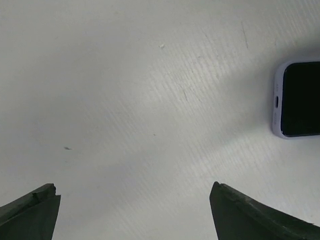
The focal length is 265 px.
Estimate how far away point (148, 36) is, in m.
0.243
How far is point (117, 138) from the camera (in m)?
0.264
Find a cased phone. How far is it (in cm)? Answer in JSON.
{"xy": [314, 97], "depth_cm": 25.2}
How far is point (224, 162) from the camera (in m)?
0.271
